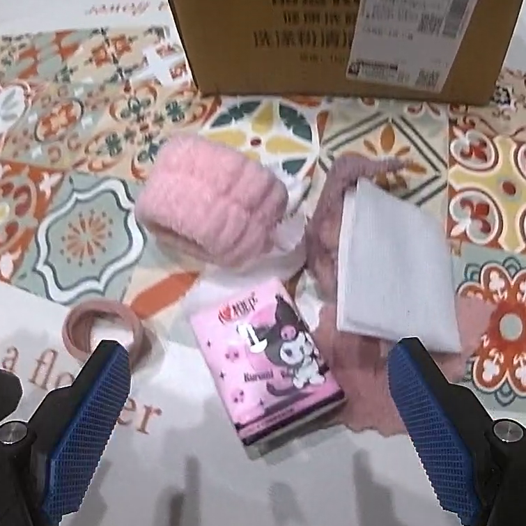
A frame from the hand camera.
[request] Determine whether the pink tissue pack is narrower than 100 mm.
1) No
2) Yes
[reply] 2) Yes
[request] Report the depth value at the white cloth at (392, 256).
1) 82 mm
2) 206 mm
3) 130 mm
[reply] 2) 206 mm
[request] Looking at this photo, what's the depth of the pink tissue pack?
1) 187 mm
2) 132 mm
[reply] 1) 187 mm
[request] Compute the depth of the mauve fluffy cloth at (357, 360) in camera coordinates.
1) 646 mm
2) 207 mm
3) 365 mm
[reply] 2) 207 mm
[request] Report the point-to-point distance between the mauve fluffy cloth at (357, 360) and the white cloth at (392, 256).
1) 81 mm
2) 55 mm
3) 38 mm
4) 118 mm
[reply] 2) 55 mm
